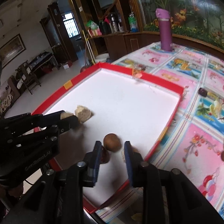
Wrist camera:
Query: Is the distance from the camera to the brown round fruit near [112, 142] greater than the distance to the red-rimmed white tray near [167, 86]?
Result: no
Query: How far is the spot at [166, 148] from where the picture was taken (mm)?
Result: 138 mm
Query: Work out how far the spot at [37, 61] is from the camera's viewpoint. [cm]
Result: 254.9 cm
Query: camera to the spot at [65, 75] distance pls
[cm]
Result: 245.4 cm
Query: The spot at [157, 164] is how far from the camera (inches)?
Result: 5.0 in
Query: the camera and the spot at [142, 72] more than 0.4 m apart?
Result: no
